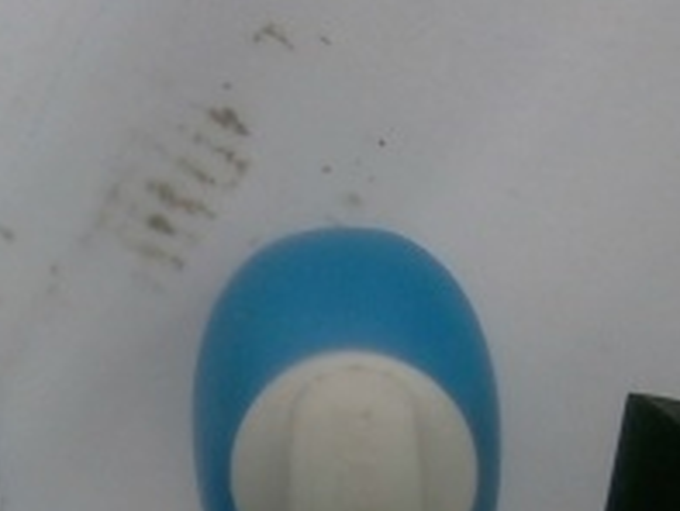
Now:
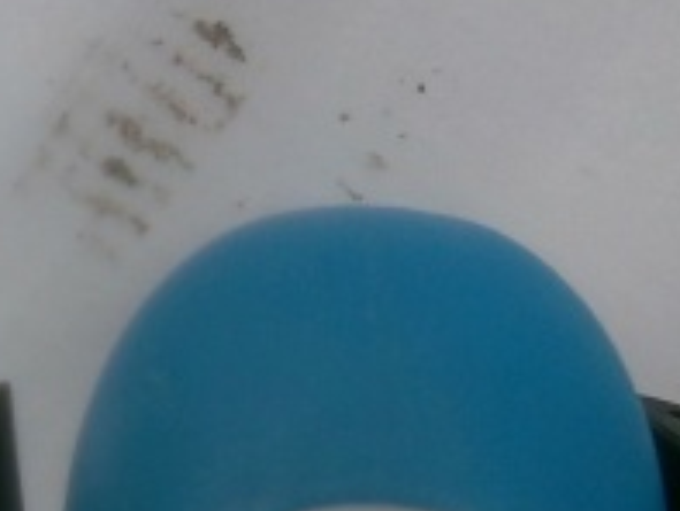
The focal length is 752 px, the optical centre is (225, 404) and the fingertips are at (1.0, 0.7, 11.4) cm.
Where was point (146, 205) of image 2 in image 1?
[182, 247]
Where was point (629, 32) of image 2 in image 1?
[533, 89]
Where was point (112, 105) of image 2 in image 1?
[150, 175]
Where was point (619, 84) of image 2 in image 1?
[530, 126]
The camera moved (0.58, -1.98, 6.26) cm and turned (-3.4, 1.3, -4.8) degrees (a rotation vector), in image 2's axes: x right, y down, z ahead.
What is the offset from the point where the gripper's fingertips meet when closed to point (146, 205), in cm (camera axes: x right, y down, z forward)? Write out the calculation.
In image 1: (182, 247)
Lens distortion: small
Corrected for the turn = (182, 247) rotated by (3.4, -1.3, 4.8) degrees = (180, 196)
Disparity in x = 180 - 146 = 34 px
Pixels from centre = 180 - 225 = -45 px
Depth = (focal length * move right - pixels from centre * move ahead) / disparity = (752 * 0.58 - (-45) * 6.26) / 34 = (436.16 - (-281.7)) / 34 = 717.86 / 34 = 21.1 cm
Right of the camera = (x - centre x) * depth / focal length = (146 - 225) * 21.1 / 752 = -2.2 cm
Down from the camera = (y - centre y) * depth / focal length = (205 - 404) * 21.1 / 752 = -5.6 cm
Offset = (right, down, depth) - fingertips = (-2.2, -5.6, 21.1) - (1.0, 0.7, 11.4) = (-3.2, -6.3, 9.7) cm
Would closing now pinch that exact spot? no
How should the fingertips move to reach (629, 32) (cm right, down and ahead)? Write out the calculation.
In image 1: (533, 89)
Lens distortion: small
Corrected for the turn = (533, 89) rotated by (3.4, -1.3, 4.8) degrees = (548, 65)
Disparity in x = 548 - 629 = -81 px
Pixels from centre = 548 - 225 = 323 px
Depth = (focal length * move right - pixels from centre * move ahead) / disparity = (752 * 0.58 - 323 * 6.26) / (-81) = (436.16 - 2021.98) / (-81) = -1585.82 / (-81) = 19.6 cm
Right of the camera ≈ 10.7 cm
Down from the camera ≈ -9.9 cm
Offset = (right, down, depth) - fingertips = (10.7, -9.9, 19.6) - (1.0, 0.7, 11.4) = (9.7, -10.6, 8.2) cm
Would closing now pinch that exact spot? no
